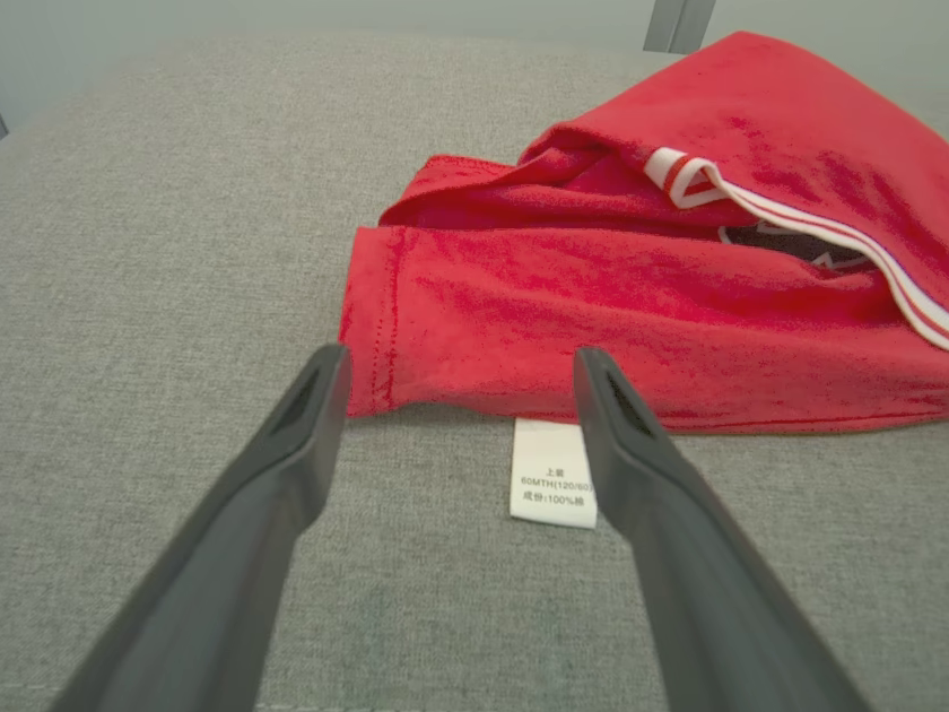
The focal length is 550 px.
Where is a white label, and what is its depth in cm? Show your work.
Location: (553, 471)
Opposite edges: (552, 523), (559, 424)
Size in pixels = √((559 - 552)² + (523 - 424)²) = 99 px
Actual size ≈ 3.2 cm
Depth = focal length × actual size / size in pixels = 550 × 3.2 / 99 = 17.8 cm
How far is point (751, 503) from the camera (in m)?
0.169
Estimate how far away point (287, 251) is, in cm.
22.8
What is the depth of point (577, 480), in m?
0.169
